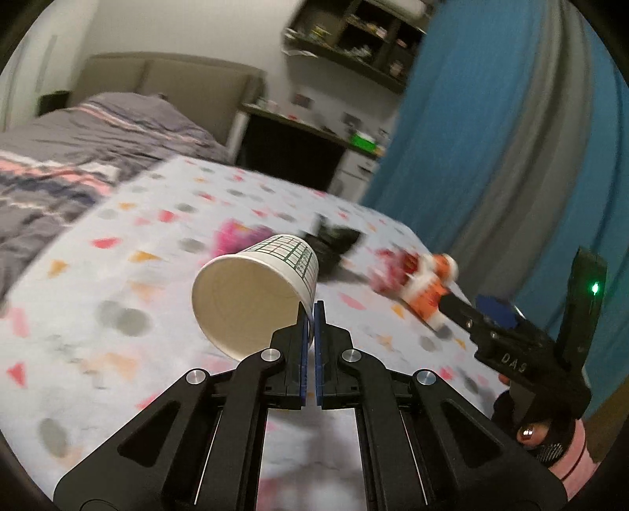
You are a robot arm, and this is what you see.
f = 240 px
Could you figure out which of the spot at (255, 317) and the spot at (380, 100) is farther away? spot at (380, 100)
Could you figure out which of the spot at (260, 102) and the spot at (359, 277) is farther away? spot at (260, 102)
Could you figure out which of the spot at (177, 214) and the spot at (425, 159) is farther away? spot at (425, 159)
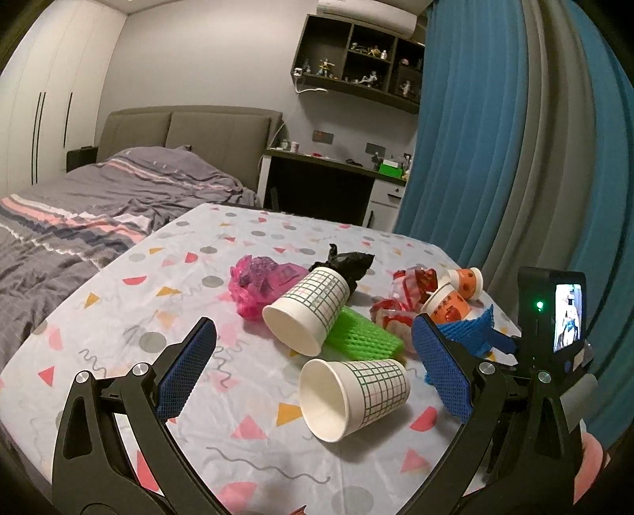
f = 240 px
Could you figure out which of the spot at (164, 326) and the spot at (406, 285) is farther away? spot at (406, 285)
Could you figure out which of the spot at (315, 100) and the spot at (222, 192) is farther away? spot at (315, 100)
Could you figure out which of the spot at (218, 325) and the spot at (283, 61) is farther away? spot at (283, 61)
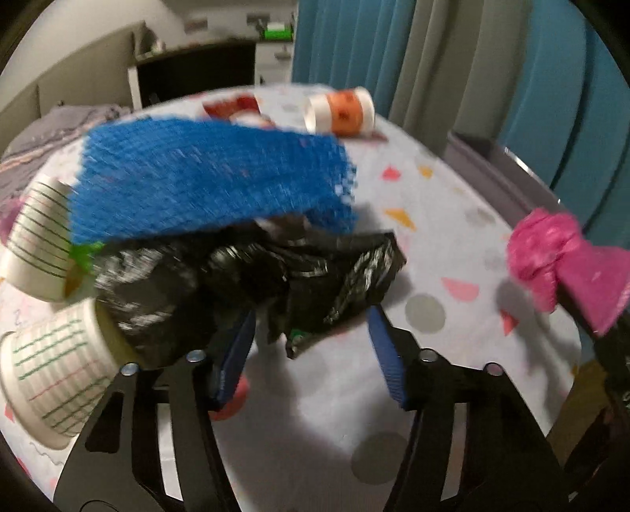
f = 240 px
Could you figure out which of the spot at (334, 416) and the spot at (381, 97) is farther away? spot at (381, 97)
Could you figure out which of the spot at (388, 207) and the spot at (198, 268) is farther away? spot at (388, 207)
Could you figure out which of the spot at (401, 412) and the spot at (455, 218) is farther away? spot at (455, 218)
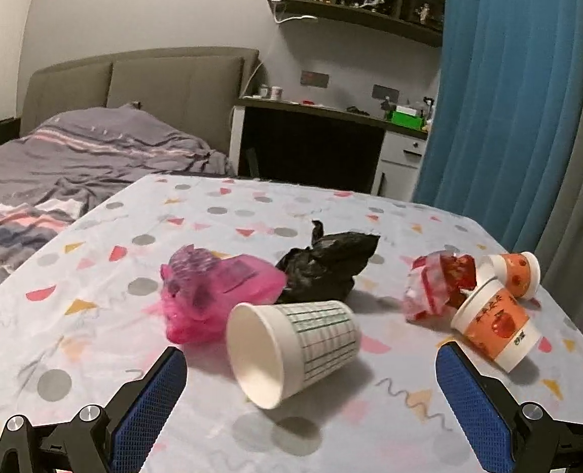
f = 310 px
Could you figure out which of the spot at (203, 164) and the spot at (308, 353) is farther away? spot at (203, 164)
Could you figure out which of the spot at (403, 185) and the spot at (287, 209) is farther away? spot at (403, 185)
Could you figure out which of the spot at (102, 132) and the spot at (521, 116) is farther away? spot at (102, 132)
